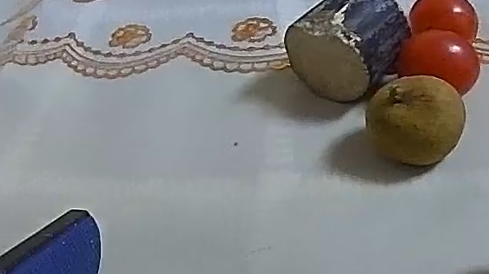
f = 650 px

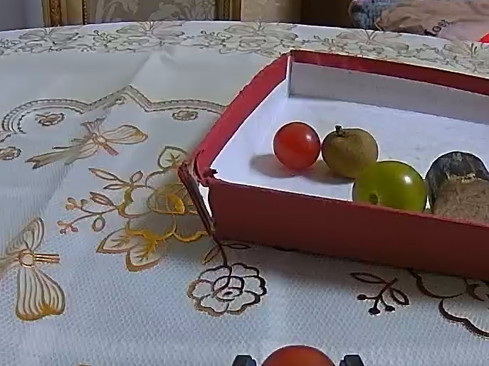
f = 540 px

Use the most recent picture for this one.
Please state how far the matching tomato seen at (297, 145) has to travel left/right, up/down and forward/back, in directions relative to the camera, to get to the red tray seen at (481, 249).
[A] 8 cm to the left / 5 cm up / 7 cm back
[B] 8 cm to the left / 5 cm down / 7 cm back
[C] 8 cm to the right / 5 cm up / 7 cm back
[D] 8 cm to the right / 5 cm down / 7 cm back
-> D
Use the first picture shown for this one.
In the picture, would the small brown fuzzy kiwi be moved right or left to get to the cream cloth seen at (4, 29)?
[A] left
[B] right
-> A
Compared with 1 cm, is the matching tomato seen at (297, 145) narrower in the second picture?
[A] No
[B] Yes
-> A
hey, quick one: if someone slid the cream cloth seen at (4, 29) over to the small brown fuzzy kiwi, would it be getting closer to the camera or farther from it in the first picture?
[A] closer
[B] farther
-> A
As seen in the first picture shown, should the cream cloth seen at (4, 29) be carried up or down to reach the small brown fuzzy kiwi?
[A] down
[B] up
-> A
